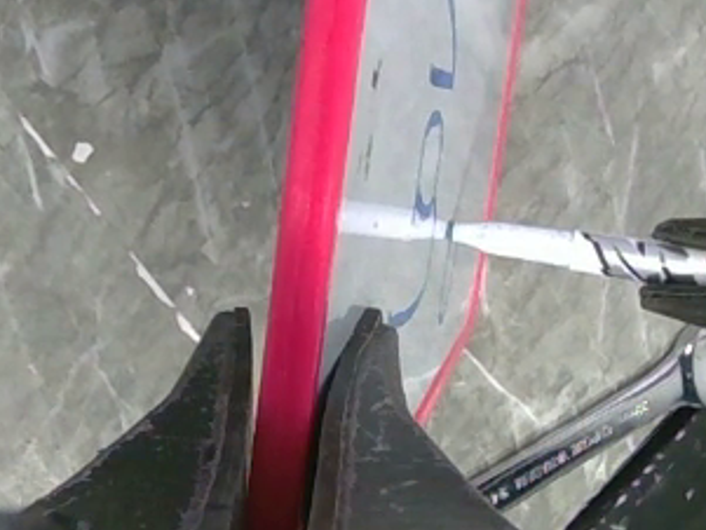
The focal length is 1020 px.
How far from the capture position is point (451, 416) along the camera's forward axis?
1.352ft

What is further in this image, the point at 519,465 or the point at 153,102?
the point at 519,465

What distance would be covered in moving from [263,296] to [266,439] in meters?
0.27

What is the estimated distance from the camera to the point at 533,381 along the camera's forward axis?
1.408ft

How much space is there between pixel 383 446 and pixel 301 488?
0.01m

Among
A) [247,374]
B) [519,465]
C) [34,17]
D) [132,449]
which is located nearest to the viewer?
[132,449]

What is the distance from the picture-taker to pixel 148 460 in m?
0.09

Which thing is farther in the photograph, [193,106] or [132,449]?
[193,106]

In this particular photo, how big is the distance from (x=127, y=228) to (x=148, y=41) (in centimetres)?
6.4

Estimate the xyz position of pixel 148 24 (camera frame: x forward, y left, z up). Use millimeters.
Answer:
(337, 69, 81)

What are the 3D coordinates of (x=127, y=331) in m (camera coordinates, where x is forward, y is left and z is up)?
(0.347, 0.077, -0.023)

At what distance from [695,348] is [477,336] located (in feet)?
0.38

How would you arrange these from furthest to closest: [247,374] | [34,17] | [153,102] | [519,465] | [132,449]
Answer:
[519,465] > [153,102] > [34,17] > [247,374] > [132,449]

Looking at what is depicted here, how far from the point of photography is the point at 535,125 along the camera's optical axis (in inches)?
16.35

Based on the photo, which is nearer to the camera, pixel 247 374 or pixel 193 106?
pixel 247 374

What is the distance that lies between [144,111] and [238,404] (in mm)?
247

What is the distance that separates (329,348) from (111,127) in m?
0.24

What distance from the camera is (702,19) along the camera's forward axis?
45.0cm

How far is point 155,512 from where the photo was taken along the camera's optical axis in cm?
8.1

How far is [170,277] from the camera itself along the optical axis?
0.35 meters

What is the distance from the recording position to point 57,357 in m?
0.34

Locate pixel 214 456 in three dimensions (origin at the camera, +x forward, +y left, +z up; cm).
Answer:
(9.5, 1.3, -1.8)

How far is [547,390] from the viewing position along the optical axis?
433 millimetres
